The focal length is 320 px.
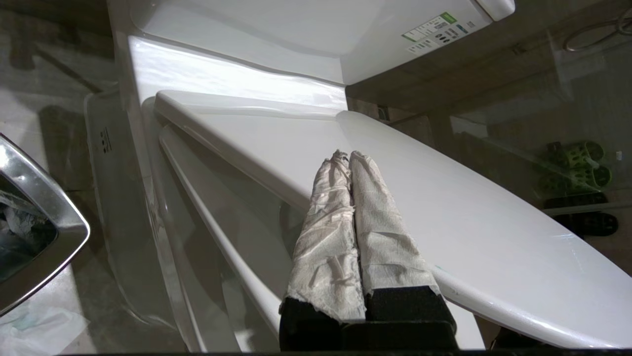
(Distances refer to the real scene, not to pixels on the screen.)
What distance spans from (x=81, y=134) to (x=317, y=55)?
0.532 metres

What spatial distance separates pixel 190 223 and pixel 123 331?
0.437 m

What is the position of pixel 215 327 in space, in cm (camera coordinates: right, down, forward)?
(-12.2, 17.1, 38.0)

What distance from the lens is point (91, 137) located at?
2.191 feet

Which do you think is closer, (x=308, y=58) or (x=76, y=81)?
(x=308, y=58)

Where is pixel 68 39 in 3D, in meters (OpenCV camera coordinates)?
(-0.525, -0.302, 0.670)

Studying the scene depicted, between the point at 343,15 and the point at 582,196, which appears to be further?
the point at 582,196

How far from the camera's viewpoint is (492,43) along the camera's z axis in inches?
41.24

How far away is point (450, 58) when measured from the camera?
1112 millimetres

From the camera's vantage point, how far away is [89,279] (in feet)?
2.047

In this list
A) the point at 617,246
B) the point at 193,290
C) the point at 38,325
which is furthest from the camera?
the point at 617,246

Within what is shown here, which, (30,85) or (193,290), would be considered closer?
(193,290)

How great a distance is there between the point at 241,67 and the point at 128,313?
54.8cm

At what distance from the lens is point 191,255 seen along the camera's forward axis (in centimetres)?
37.7

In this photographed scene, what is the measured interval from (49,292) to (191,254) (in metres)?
0.414

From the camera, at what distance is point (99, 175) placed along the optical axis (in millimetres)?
661

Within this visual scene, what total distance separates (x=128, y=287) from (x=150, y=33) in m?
0.501

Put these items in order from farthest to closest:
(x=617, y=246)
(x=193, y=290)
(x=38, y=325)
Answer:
(x=617, y=246) → (x=38, y=325) → (x=193, y=290)

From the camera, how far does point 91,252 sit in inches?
25.00

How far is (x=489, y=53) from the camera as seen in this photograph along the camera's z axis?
1107 mm

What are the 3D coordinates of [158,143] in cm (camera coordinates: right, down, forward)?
(-18.4, -4.6, 37.0)

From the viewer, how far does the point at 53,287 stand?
0.586 metres

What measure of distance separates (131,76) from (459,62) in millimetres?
1107
